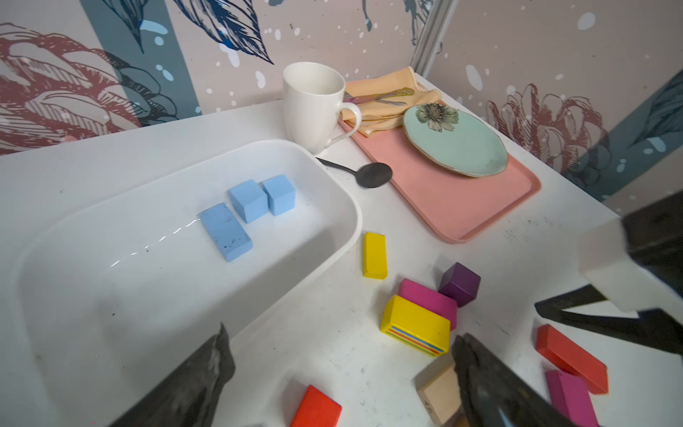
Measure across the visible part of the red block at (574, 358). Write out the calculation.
Physical size: about 3.1 cm
Edge pixels: (565, 371), (582, 348)
Apparent size = sqrt((582 - 565)^2 + (371 - 348)^2) = 29 px
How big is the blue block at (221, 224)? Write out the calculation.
Physical size: about 6.3 cm
Edge pixels: (210, 207), (241, 254)
Apparent size = sqrt((241 - 210)^2 + (254 - 207)^2) = 56 px
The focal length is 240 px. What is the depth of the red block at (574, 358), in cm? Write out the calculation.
Depth = focal length * physical size / apparent size = 240 * 3.1 / 29 = 25.7 cm
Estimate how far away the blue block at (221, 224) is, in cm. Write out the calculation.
Depth = focal length * physical size / apparent size = 240 * 6.3 / 56 = 27.0 cm
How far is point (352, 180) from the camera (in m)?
0.361
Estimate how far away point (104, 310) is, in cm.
20.7
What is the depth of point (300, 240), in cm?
28.3
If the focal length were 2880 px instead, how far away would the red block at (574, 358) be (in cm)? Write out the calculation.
Depth = focal length * physical size / apparent size = 2880 * 3.1 / 29 = 307.9 cm
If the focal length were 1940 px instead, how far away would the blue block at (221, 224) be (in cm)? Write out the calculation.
Depth = focal length * physical size / apparent size = 1940 * 6.3 / 56 = 218.2 cm
